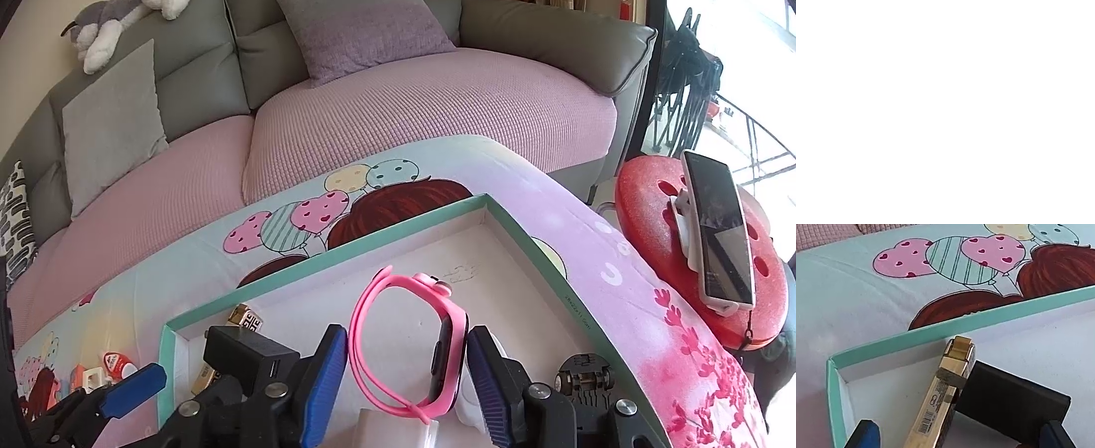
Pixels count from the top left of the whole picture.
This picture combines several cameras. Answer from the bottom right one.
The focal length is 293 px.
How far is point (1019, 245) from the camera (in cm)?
27.4
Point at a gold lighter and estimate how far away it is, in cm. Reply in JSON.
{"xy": [940, 404], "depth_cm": 15.4}
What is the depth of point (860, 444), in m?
0.09
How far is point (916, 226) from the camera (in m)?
0.29
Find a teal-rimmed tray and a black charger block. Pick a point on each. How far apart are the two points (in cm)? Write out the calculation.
Teal-rimmed tray: pixel (838, 399), depth: about 15.1 cm
Black charger block: pixel (1014, 406), depth: about 13.3 cm
Difference across the image: about 9.2 cm
Depth difference = 15.1 - 13.3 = 1.8 cm
Total distance = sqrt(difference across the image^2 + depth difference^2) = sqrt(9.2^2 + 1.8^2) = 9.4 cm
